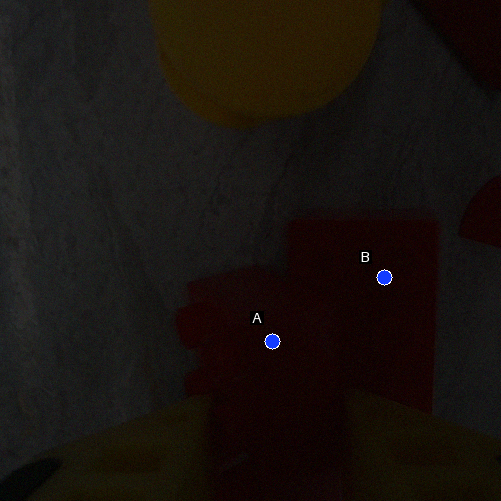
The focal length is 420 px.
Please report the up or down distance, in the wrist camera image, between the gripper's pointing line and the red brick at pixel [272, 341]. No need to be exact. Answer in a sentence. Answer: To bring the jaws onto the red brick at pixel [272, 341] vertically in the wrist view, the gripper should travel 3cm up.
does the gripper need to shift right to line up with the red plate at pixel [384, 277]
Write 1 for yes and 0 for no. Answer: 1
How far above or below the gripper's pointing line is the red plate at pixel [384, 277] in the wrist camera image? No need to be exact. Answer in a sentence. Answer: In the gripper frame, the vertical correction needed to align with the red plate at pixel [384, 277] is 3cm up.
